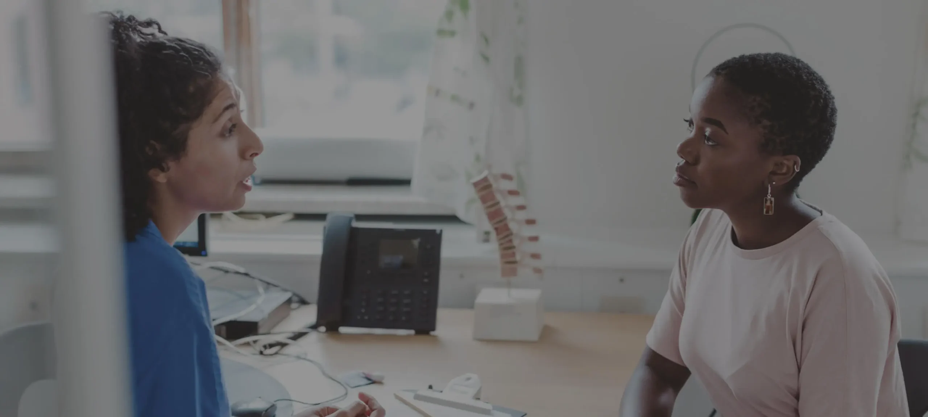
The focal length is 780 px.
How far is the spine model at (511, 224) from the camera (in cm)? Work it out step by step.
Edges: (484, 171), (517, 275)
Actual size across the line of sight ≈ 23.4 cm
Size in pixels = √((517 - 484)² + (275 - 171)²) = 109 px
Distance from the camera = focal length × actual size / size in pixels = 780 × 23.4 / 109 = 167.4 cm
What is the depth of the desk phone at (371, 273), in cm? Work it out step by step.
Edges: (319, 273), (439, 273)
Actual size across the line of sight ≈ 25.4 cm
Size in pixels = 439 - 319 = 120 px
Distance from the camera = focal length × actual size / size in pixels = 780 × 25.4 / 120 = 165.1 cm
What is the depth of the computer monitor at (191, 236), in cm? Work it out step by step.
Edges: (201, 214), (200, 256)
Actual size across the line of sight ≈ 9.0 cm
Size in pixels = √((201 - 200)² + (256 - 214)²) = 42 px
Distance from the camera = focal length × actual size / size in pixels = 780 × 9.0 / 42 = 167.1 cm
